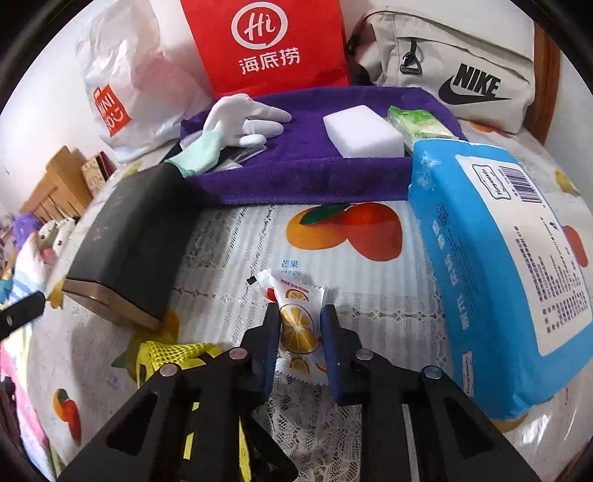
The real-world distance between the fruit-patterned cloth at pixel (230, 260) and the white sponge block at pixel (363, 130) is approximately 15.1 centimeters.
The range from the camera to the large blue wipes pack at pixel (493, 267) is 6.7 centimeters.
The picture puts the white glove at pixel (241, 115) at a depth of 22.5 centimeters.
